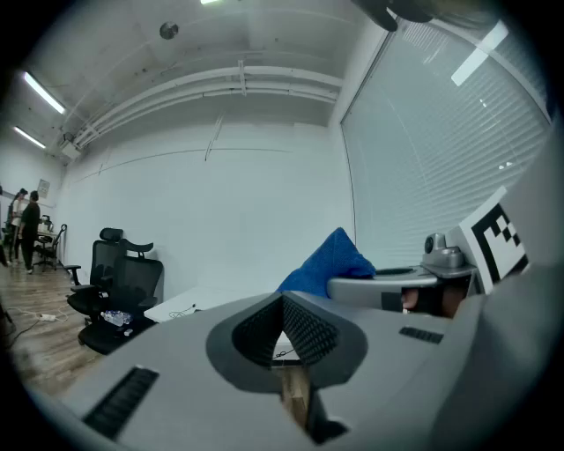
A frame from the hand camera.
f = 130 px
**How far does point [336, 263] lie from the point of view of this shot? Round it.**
0.11 meters

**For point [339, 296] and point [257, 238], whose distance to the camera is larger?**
point [257, 238]

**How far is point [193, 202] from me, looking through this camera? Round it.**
1.10 meters

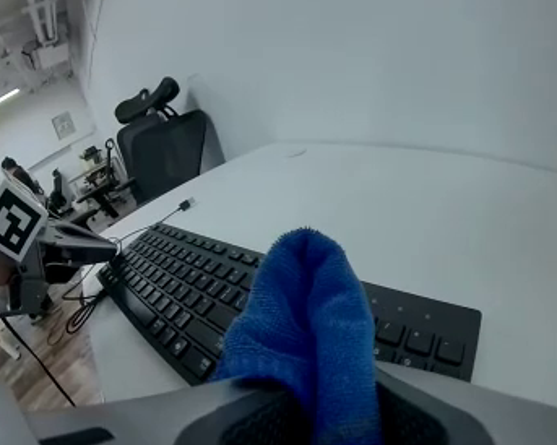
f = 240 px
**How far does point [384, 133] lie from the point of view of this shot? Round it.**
0.47 meters

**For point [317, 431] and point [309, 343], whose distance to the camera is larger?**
point [309, 343]

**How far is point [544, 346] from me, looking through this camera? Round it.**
0.09 meters

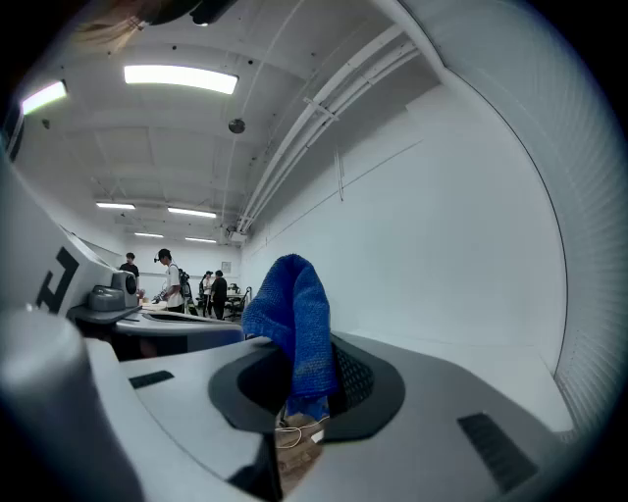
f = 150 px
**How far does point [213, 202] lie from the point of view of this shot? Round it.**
3.40 meters

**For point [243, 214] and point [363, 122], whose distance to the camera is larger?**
point [243, 214]

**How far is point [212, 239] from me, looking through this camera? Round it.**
4.45 meters

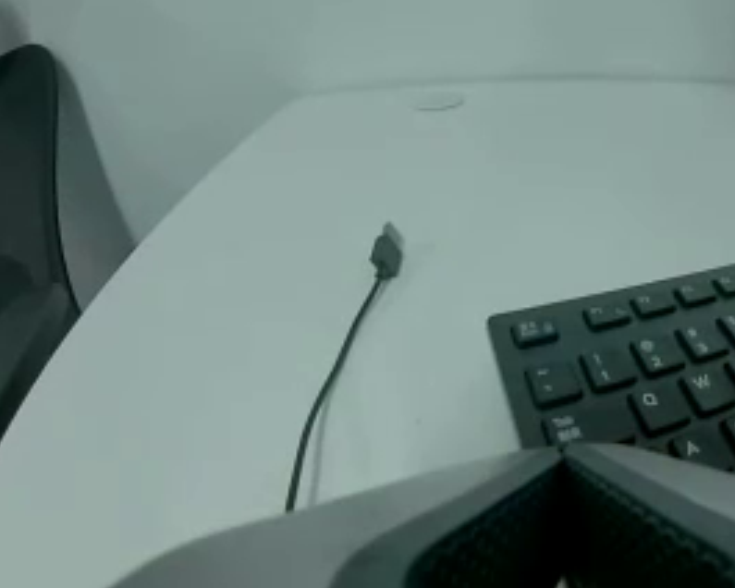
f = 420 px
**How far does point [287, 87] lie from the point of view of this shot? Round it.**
0.54 meters

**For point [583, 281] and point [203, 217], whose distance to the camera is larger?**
point [203, 217]

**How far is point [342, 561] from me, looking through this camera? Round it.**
0.07 meters

